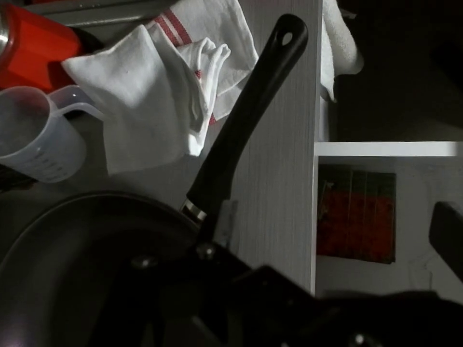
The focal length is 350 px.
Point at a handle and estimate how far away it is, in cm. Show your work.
Pixel: (211, 188)
Opposite edges: (195, 220), (300, 19)
Span in pixels = sqrt((300 - 195)^2 + (220 - 19)^2) = 227 px
True span ≈ 19.5 cm
Distance from the camera = focal length * true span / span in pixels = 350 * 19.5 / 227 = 30.1 cm
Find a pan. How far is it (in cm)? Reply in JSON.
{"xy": [106, 227], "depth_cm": 38.5}
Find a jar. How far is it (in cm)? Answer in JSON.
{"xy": [16, 45], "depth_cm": 33.8}
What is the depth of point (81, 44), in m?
0.406
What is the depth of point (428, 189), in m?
0.481
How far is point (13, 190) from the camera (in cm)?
42.4
